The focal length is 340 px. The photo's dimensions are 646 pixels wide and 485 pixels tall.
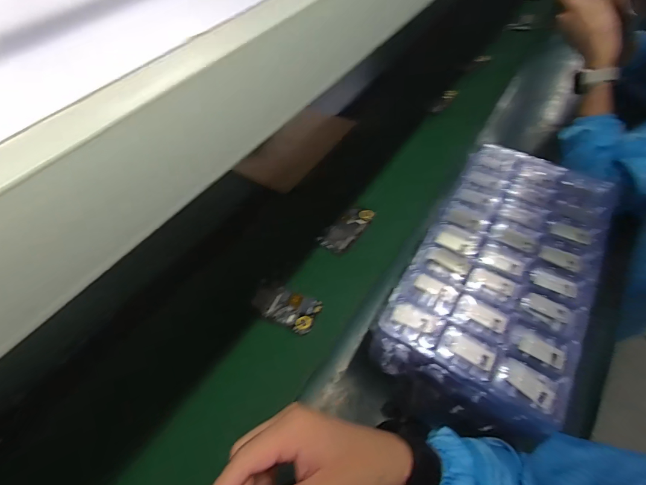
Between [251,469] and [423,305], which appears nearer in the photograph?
[251,469]

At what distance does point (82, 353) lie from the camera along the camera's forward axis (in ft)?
1.81

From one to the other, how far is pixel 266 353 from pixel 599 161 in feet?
2.30

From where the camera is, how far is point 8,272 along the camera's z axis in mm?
113

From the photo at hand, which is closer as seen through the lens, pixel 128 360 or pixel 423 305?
pixel 423 305

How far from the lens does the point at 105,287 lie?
0.59 meters

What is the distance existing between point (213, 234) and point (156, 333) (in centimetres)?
20.1

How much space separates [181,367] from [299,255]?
0.959 ft

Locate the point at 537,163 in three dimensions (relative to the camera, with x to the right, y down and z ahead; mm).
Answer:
(348, -128, 556)

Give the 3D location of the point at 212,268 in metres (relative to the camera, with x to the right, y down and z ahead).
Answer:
(-0.208, 0.048, 0.648)

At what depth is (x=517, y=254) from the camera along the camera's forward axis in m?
0.46

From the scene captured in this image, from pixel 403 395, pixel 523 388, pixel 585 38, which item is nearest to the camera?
pixel 523 388

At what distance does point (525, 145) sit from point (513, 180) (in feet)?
1.64

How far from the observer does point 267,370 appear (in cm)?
63.2

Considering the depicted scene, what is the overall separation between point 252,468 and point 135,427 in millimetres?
427

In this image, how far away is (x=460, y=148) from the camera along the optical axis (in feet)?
3.49

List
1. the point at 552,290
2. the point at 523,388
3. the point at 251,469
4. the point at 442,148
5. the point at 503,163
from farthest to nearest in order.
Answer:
1. the point at 442,148
2. the point at 503,163
3. the point at 552,290
4. the point at 523,388
5. the point at 251,469

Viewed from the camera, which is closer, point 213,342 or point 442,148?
point 213,342

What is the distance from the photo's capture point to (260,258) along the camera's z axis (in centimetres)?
64.9

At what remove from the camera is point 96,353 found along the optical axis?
56.3 cm

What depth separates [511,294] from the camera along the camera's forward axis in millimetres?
427

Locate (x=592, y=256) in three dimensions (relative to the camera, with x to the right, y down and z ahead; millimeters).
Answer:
(351, 18, 447)

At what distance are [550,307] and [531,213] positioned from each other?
0.15 m
